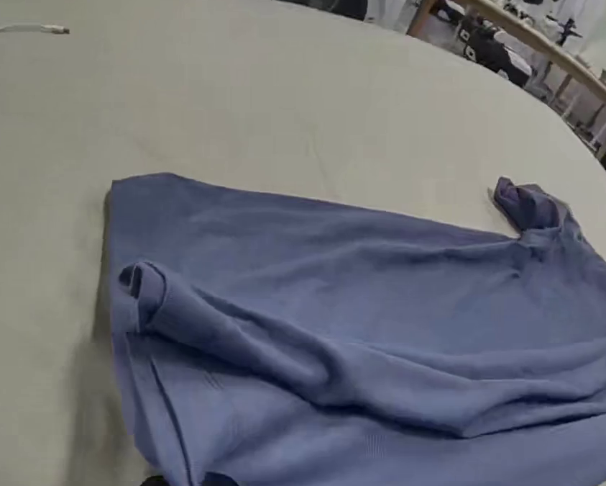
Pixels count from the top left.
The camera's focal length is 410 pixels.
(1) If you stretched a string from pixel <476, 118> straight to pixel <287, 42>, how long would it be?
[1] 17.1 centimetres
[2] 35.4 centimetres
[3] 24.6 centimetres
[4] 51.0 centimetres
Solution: [2] 35.4 centimetres
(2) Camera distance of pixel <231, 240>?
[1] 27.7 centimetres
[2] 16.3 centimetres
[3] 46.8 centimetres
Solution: [1] 27.7 centimetres
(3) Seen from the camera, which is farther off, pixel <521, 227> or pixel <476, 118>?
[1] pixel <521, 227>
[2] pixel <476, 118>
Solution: [2] pixel <476, 118>
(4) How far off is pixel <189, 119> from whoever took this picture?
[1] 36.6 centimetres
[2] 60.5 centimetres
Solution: [1] 36.6 centimetres
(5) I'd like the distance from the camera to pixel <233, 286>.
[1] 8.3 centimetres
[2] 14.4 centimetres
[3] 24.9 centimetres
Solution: [3] 24.9 centimetres
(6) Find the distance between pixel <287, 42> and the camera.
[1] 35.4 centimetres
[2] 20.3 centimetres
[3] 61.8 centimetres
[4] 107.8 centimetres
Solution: [3] 61.8 centimetres
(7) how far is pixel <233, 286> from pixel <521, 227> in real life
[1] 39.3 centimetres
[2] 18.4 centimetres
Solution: [1] 39.3 centimetres
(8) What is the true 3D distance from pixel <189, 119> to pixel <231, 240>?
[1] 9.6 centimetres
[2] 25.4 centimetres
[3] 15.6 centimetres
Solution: [3] 15.6 centimetres
